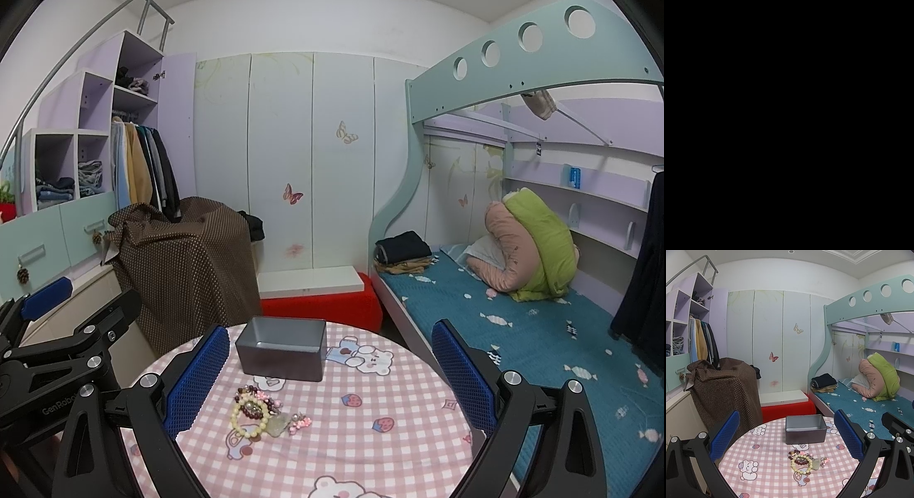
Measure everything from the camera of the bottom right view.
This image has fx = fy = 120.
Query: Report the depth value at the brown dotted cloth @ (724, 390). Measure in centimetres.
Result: That's 76.9 cm.
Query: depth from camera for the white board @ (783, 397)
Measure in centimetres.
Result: 153.8 cm, roughly.
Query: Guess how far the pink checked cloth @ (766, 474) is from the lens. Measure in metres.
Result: 0.241 m.
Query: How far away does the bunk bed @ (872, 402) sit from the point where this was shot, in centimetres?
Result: Maybe 114.6 cm.
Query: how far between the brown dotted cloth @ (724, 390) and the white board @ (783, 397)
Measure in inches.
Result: Estimated: 34.8 in.
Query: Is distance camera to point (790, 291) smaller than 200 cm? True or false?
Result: true
